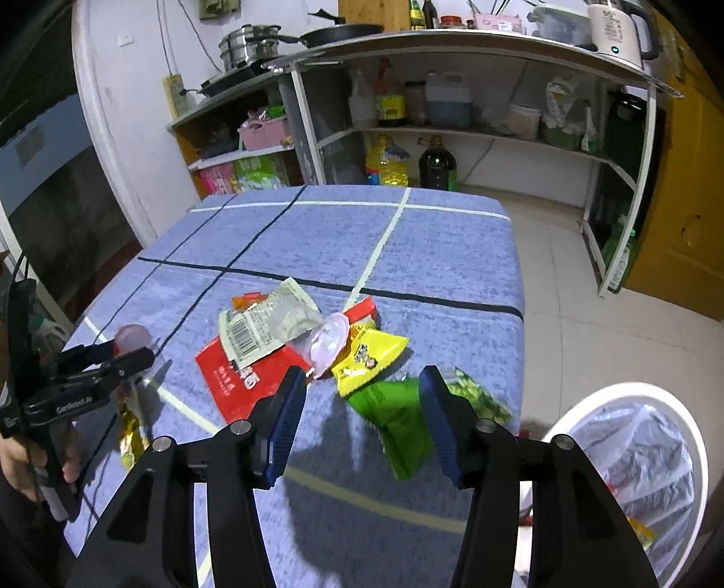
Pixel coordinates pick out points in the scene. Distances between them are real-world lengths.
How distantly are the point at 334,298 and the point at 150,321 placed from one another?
0.729ft

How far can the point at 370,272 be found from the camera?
250 mm

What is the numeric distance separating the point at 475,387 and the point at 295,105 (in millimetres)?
872

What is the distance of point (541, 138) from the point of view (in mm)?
665

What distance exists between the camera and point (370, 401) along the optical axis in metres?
0.14

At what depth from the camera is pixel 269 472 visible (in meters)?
0.06

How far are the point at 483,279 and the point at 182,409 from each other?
269 mm

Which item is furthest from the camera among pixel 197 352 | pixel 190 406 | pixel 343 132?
pixel 343 132

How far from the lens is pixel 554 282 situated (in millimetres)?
745

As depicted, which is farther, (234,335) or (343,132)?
(343,132)

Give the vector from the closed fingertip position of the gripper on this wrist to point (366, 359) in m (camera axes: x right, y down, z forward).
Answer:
(0.002, -0.002, 0.039)

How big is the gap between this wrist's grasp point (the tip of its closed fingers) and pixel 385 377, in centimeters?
4.9

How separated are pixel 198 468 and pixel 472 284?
0.22 metres

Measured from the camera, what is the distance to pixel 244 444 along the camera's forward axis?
68 millimetres

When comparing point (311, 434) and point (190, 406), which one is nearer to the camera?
point (311, 434)

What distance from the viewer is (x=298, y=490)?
13.0cm

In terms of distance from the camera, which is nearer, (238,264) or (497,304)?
(497,304)

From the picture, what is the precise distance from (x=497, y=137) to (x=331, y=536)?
1007 millimetres

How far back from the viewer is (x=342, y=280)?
0.25 m

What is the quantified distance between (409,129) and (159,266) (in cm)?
88.6

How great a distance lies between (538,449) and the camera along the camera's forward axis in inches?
2.56

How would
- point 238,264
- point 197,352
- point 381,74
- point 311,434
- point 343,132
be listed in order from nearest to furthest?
1. point 311,434
2. point 197,352
3. point 238,264
4. point 381,74
5. point 343,132

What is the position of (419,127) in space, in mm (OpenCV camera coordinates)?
(206, -622, 826)

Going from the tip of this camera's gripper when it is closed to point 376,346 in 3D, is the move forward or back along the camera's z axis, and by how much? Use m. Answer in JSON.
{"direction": "forward", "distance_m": 0.039}

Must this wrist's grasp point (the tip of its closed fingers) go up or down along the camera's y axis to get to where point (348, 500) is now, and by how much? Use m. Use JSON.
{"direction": "down", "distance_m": 0.070}

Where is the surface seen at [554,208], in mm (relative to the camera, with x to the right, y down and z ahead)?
(827, -406, 929)

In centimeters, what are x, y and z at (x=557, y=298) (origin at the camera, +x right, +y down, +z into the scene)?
(60.3, -1.7, 69.9)
